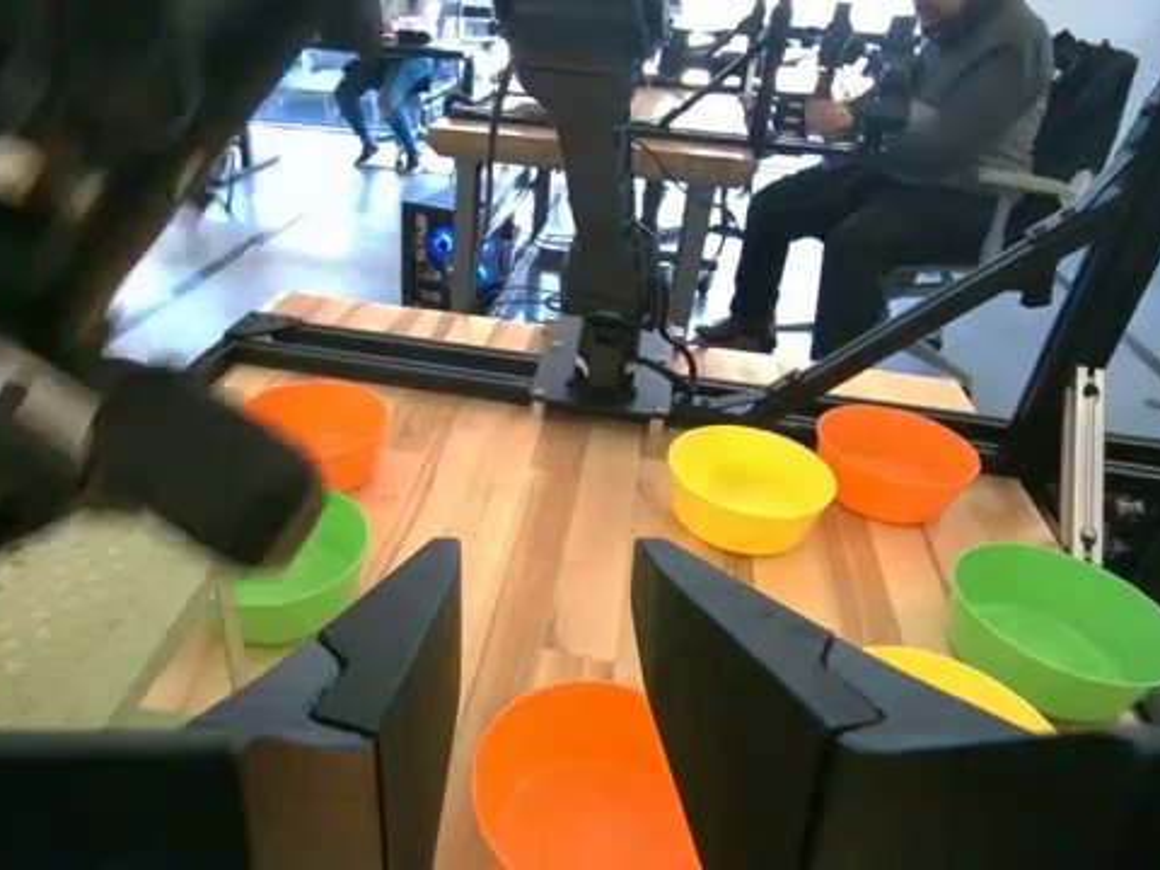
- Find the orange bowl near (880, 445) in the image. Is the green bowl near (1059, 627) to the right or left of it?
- right
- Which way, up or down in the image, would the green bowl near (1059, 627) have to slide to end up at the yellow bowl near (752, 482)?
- up
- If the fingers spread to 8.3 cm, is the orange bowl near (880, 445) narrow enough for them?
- nope
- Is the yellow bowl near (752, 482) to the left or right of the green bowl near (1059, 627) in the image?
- left
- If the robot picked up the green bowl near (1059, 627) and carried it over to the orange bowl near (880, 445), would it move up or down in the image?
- up
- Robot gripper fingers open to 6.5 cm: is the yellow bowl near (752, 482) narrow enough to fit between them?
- nope
